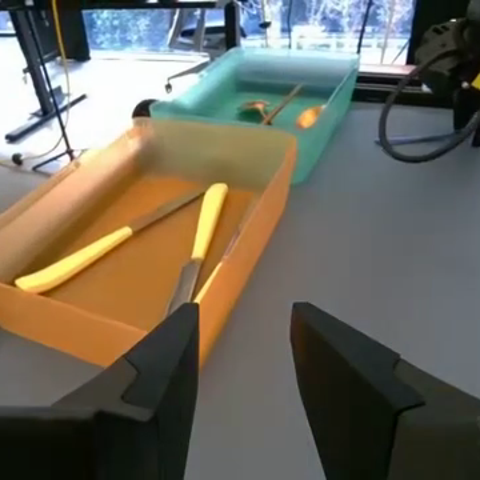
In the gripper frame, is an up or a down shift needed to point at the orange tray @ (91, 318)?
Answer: In the gripper's frame, pointing straight at the orange tray @ (91, 318) requires the gripper to move down.
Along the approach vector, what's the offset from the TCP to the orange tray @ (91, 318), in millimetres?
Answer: The approach-axis offset between the TCP and the orange tray @ (91, 318) is 117 mm.
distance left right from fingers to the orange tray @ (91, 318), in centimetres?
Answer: The lateral offset of the orange tray @ (91, 318) from the gripper fingertips is 7.4 cm left.
